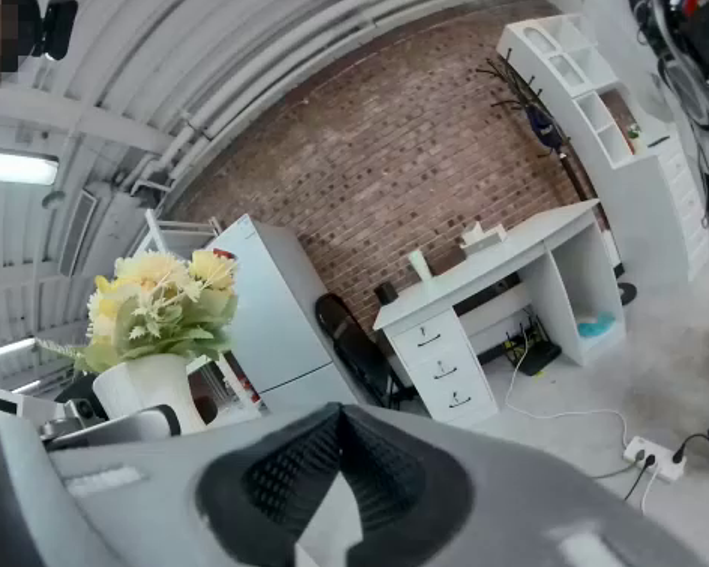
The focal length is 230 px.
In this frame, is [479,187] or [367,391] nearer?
[367,391]

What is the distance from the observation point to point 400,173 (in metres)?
1.500

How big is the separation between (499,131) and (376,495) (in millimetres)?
2004

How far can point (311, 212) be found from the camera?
1.644 m

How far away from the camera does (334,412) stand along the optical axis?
0.092m

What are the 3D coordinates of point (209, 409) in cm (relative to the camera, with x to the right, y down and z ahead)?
(-13.4, 11.8, 17.0)

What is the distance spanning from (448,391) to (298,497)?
119.8 centimetres

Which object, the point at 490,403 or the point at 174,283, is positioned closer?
the point at 174,283

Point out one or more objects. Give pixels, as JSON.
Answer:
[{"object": "flowers", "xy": [161, 297]}]

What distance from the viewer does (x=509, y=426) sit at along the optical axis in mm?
892

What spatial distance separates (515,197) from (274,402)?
6.718 ft

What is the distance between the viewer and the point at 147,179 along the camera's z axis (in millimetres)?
1440

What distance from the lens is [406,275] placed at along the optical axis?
1585mm

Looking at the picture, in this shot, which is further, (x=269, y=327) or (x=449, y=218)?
(x=449, y=218)

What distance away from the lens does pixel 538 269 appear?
106.3cm

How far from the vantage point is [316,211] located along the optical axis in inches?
64.45

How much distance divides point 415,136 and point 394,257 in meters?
0.885

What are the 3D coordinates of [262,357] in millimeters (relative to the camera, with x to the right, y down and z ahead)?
(-496, 398, 1126)
